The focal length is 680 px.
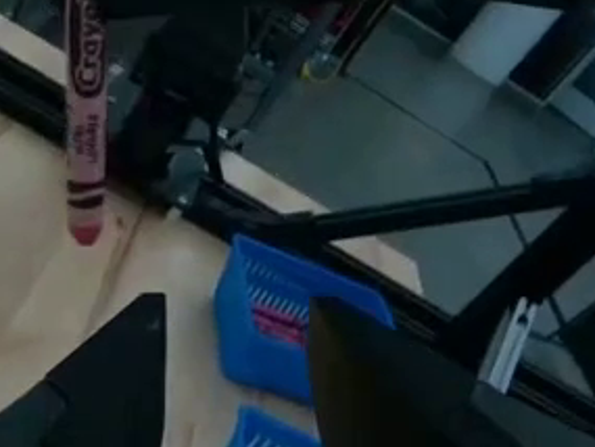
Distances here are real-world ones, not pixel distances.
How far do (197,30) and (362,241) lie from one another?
358 mm

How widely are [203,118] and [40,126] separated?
152 millimetres

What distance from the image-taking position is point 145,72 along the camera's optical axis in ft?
1.848

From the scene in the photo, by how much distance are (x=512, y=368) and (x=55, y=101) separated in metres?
0.487

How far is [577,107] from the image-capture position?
5138 mm

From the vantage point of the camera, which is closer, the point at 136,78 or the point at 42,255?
the point at 42,255

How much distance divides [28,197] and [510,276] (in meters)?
0.439

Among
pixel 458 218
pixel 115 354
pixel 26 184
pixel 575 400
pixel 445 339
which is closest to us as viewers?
pixel 115 354

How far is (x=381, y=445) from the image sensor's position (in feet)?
0.264

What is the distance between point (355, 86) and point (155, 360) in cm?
444.9

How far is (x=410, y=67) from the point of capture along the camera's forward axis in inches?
190.66

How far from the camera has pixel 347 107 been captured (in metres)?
3.974

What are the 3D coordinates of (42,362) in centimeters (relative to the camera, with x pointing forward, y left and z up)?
(40.7, 16.0, -8.8)

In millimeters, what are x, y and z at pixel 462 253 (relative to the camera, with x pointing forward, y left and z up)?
(3295, -740, -138)

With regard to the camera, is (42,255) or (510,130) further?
(510,130)

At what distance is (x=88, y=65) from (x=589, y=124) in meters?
5.457

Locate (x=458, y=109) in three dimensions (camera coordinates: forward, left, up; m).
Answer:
(4.716, -1.039, 0.757)

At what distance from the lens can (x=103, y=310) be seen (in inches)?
18.72

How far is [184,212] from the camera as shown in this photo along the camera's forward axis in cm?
62.6

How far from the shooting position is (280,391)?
19.90 inches

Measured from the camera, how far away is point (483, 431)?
68 mm

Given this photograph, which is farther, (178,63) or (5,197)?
(178,63)

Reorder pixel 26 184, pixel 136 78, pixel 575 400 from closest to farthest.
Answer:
pixel 26 184
pixel 136 78
pixel 575 400
